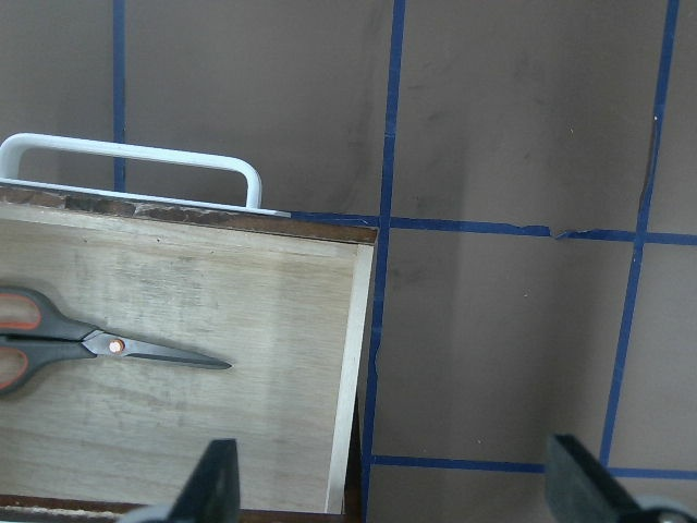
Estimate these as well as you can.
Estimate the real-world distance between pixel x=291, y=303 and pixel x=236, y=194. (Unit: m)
0.151 meters

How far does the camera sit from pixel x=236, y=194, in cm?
46.2 centimeters

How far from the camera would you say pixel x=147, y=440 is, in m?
0.365 meters

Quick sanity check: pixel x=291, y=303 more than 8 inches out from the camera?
yes

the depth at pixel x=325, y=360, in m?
0.363 meters

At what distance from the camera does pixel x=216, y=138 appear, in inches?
17.8 inches

